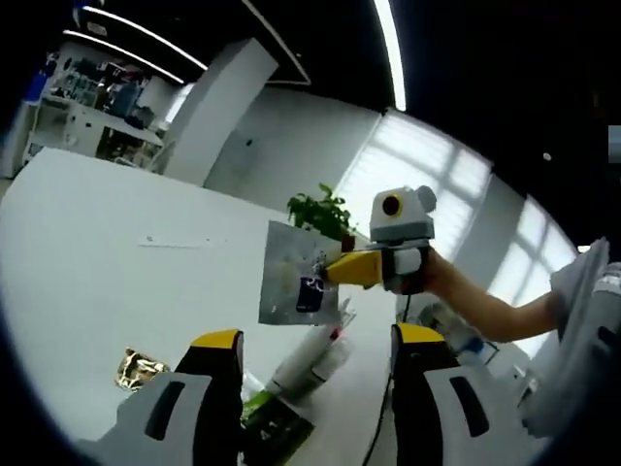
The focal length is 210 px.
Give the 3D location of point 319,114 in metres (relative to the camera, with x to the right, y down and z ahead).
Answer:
(0.077, -1.842, 2.810)

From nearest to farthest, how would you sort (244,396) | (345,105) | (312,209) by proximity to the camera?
(244,396) < (312,209) < (345,105)

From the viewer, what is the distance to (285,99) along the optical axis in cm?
303.3

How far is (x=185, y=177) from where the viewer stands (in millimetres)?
2417

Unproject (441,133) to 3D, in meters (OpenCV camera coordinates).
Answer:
(1.770, -1.384, 2.212)

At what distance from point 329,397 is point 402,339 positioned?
0.30 m

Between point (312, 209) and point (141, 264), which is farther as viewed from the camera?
point (312, 209)

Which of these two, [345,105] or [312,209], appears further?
[345,105]

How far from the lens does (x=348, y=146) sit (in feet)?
8.66

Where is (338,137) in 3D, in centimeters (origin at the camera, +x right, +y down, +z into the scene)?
(33.3, -135.9, 269.2)

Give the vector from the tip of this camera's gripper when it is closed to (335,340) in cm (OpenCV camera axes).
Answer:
(3.0, 9.2, 12.3)

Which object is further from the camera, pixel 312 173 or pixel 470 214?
pixel 312 173

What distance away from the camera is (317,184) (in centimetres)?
274.6

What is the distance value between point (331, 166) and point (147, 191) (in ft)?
7.98

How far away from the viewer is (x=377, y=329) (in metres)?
0.64

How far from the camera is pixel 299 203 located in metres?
1.11

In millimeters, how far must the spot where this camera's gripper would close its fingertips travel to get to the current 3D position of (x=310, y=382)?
169

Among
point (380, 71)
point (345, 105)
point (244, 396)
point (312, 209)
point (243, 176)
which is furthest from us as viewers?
point (243, 176)

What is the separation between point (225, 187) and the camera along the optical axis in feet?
10.57

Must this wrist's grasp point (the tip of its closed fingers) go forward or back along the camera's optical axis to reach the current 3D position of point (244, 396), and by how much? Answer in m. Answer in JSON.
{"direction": "forward", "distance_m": 0.071}

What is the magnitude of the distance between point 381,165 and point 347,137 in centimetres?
63.9

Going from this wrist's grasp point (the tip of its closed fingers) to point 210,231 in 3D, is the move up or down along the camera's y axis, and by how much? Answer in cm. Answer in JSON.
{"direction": "up", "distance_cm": 5.6}

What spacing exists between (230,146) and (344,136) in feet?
6.70

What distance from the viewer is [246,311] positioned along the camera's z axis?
15.23 inches

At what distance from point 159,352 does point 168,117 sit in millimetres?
6168

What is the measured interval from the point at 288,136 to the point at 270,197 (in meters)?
1.01

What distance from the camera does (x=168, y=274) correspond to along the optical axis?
0.32 m
